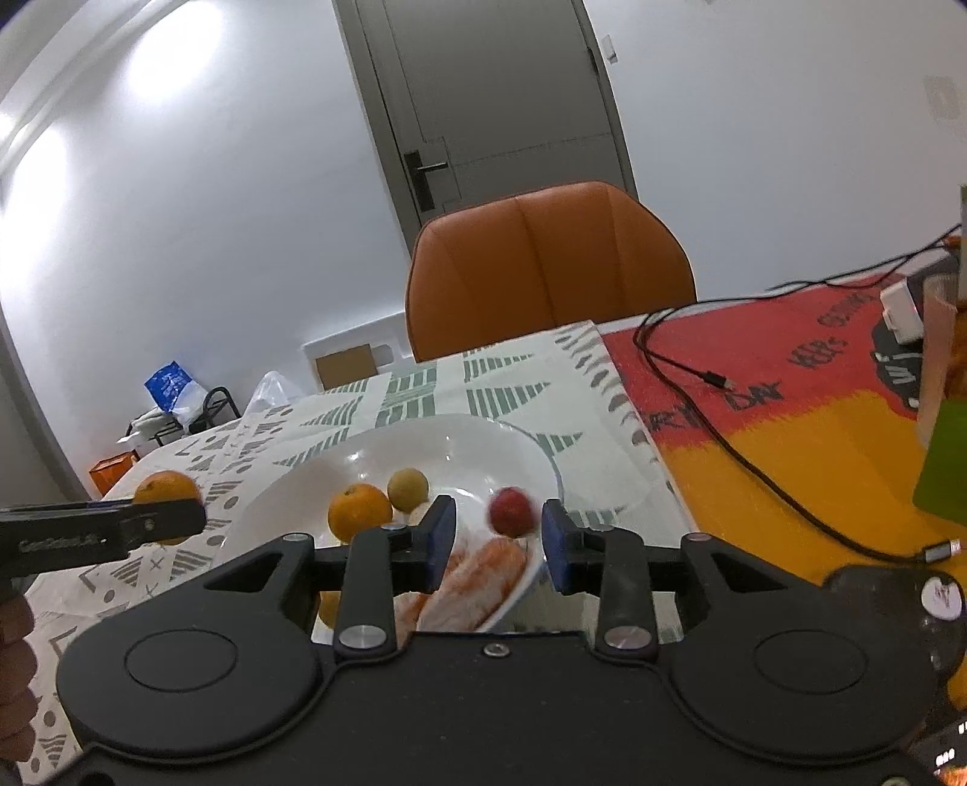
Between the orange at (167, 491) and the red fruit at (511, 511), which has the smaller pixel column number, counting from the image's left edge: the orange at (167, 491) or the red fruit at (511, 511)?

The orange.

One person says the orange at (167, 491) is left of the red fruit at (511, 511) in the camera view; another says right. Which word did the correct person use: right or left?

Left.

